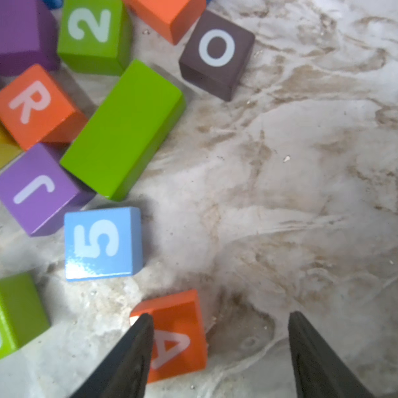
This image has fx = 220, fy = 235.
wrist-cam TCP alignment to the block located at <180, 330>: Left by 1.8 cm, then down by 0.4 cm.
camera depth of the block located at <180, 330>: 9.8 cm.
